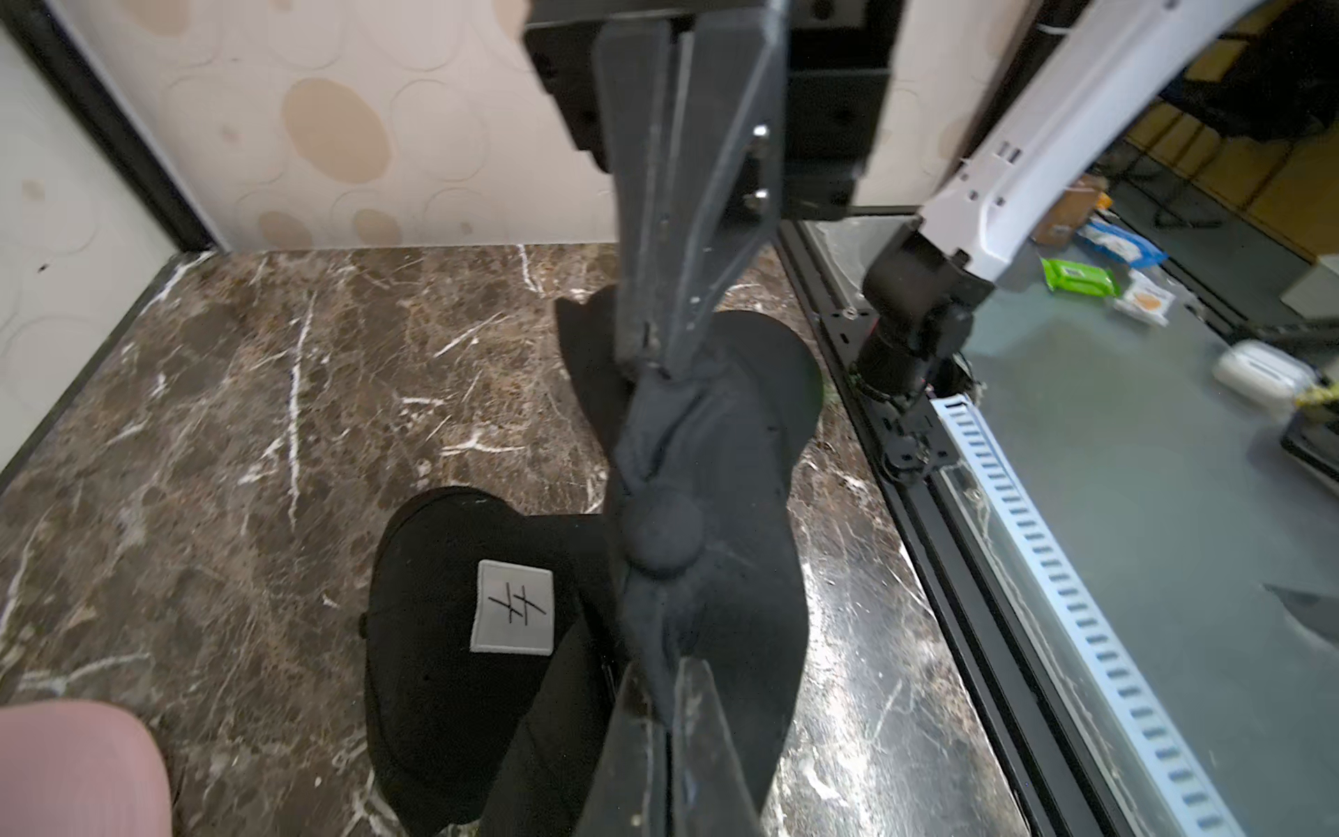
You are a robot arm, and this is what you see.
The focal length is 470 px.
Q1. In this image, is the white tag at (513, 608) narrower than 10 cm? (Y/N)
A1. Y.

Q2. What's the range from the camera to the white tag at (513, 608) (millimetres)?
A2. Approximately 276 mm.

